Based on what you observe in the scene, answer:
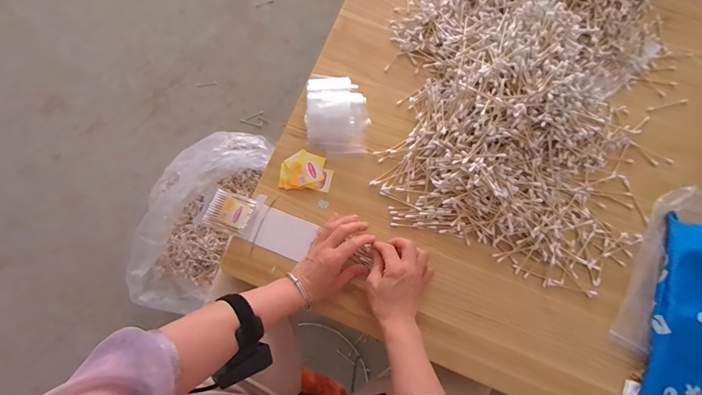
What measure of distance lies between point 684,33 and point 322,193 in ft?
2.161

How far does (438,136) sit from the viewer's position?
1.680ft

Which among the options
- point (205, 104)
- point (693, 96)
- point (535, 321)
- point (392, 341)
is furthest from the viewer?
point (205, 104)

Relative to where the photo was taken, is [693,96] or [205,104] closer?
[693,96]

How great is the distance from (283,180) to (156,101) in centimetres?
94.1

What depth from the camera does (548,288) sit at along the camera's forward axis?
468 mm

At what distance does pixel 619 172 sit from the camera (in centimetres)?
51.3

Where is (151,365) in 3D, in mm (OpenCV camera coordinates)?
(-178, 150, 297)

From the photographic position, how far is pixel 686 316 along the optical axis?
1.395 feet

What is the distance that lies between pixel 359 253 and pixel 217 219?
0.746 feet

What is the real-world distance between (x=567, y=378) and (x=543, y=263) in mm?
147

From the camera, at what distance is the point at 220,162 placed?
0.863 metres

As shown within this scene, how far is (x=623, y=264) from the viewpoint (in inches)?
18.62

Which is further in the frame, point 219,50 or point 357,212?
point 219,50

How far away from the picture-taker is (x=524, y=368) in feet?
1.439

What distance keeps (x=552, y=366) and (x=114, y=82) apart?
1559 mm

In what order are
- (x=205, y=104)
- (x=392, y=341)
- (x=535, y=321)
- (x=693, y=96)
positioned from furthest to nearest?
(x=205, y=104)
(x=693, y=96)
(x=535, y=321)
(x=392, y=341)

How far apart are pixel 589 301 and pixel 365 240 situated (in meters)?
0.322

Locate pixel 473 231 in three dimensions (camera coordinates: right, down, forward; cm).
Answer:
(18.2, 5.1, 49.7)

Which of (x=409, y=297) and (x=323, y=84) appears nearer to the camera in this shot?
(x=409, y=297)

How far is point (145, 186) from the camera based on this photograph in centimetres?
113.6

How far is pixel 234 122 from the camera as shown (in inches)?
43.99

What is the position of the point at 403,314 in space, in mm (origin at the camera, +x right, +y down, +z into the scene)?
(66, 147, 418)
